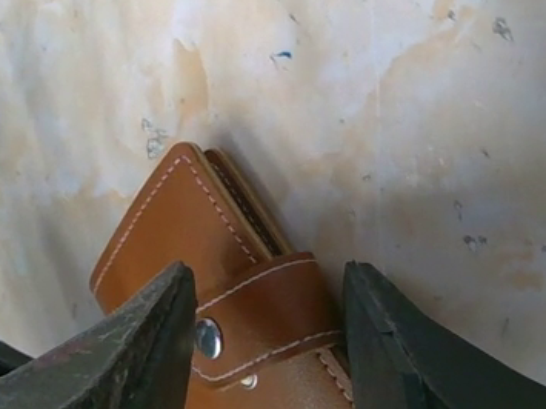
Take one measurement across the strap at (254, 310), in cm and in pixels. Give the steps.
Actual size: about 2.1 cm
Edges: (241, 275), (273, 362)
Size in the image = sqrt((273 - 241)^2 + (362 - 275)^2) = 93 px
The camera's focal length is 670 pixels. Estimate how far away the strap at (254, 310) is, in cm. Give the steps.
Depth = focal length * actual size / size in the image = 670 * 2.1 / 93 = 15.1 cm
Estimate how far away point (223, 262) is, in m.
0.158
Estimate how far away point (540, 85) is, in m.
0.118
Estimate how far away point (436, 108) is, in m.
0.133
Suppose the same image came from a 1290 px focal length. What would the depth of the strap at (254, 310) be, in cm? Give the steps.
Depth = focal length * actual size / size in the image = 1290 * 2.1 / 93 = 29.1 cm
